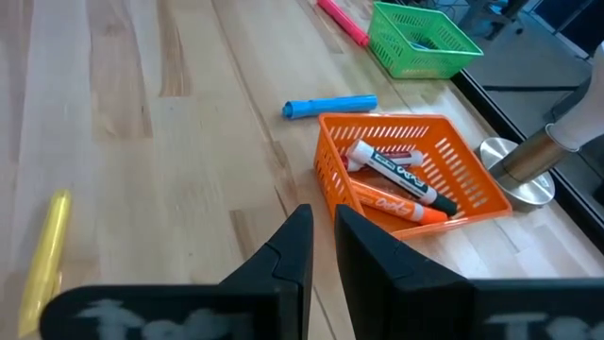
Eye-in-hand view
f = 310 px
Is the gap between the fingertips and the orange bin at 459,181 smaller than 10 cm?
A. No B. Yes
Answer: A.
